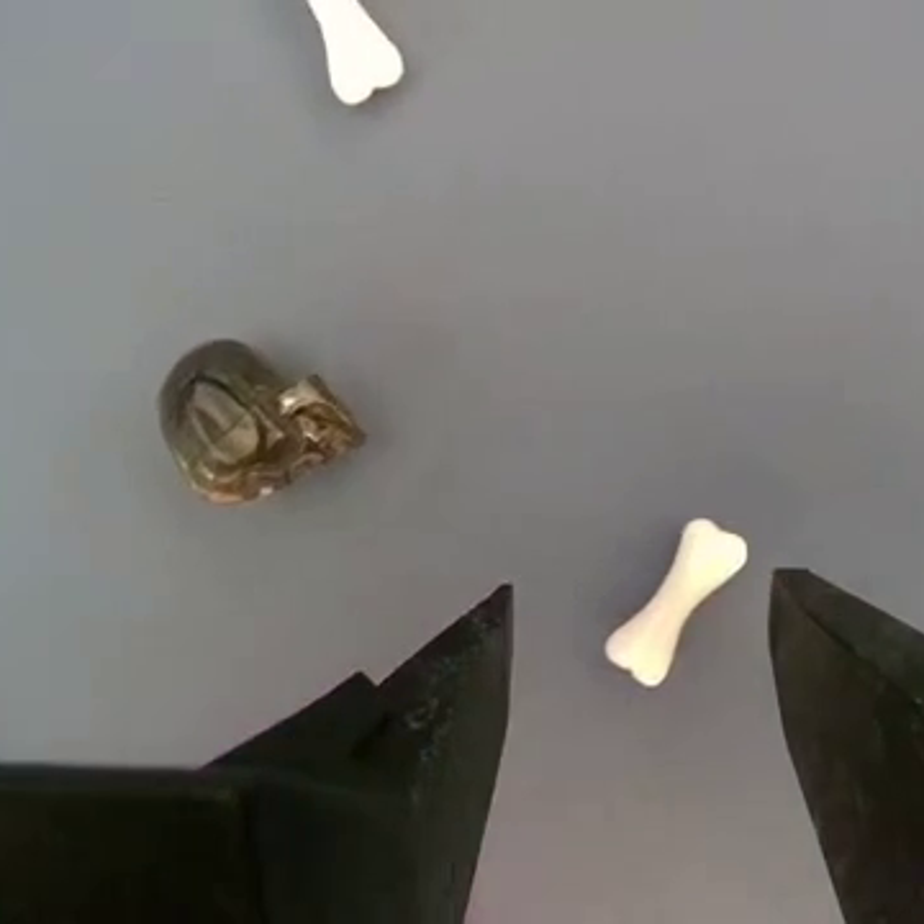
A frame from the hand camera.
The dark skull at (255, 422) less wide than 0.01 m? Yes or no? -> no
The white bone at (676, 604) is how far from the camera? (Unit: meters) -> 0.116 m
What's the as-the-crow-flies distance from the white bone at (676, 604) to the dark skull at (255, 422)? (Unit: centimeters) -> 6.1 cm
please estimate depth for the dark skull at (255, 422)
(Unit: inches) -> 4.1 in
